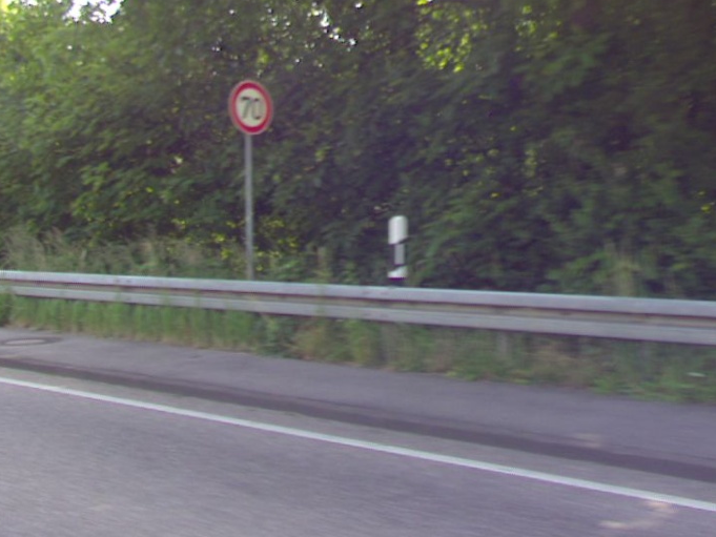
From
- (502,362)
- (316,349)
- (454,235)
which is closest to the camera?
(502,362)

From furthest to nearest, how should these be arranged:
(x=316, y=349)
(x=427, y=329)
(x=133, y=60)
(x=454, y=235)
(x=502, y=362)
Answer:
1. (x=133, y=60)
2. (x=454, y=235)
3. (x=316, y=349)
4. (x=427, y=329)
5. (x=502, y=362)

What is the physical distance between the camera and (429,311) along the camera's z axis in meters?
9.22

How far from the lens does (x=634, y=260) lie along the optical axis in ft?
28.5

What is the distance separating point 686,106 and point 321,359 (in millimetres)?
4117

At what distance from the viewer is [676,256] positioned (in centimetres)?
910

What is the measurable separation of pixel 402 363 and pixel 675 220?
2672 millimetres

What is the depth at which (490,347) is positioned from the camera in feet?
28.7

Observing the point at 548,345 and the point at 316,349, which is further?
the point at 316,349

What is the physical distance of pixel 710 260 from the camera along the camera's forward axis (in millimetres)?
8956

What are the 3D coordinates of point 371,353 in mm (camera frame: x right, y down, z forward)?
(130, 749, 9588)

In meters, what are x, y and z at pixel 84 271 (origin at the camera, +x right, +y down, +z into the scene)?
(-3.72, 0.03, 14.43)

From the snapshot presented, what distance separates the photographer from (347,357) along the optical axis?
979 cm

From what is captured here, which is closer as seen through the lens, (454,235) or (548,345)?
(548,345)

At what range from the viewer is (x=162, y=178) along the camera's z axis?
15.9 meters

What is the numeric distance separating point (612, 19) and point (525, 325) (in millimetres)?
2664

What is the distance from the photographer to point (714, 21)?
906cm

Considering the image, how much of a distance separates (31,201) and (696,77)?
39.4ft

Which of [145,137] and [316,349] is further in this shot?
[145,137]

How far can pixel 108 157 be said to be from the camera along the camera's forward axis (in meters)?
16.8

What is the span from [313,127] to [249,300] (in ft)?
8.73

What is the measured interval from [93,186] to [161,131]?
1.50 metres

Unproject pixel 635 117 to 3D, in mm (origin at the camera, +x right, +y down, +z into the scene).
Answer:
(2533, -1339, 9440)
